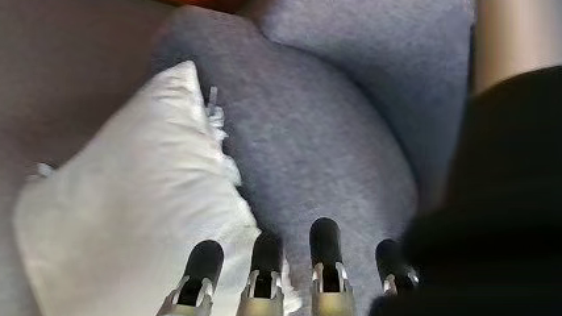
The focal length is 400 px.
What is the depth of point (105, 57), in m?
1.055
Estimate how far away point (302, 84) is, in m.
0.826
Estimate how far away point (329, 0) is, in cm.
86.0
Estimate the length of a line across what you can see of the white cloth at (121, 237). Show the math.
Physical span ~ 35.2 cm
Edges: (29, 276), (236, 189)
Span in pixels = sqrt((236 - 29)**2 + (276 - 189)**2) = 225 px
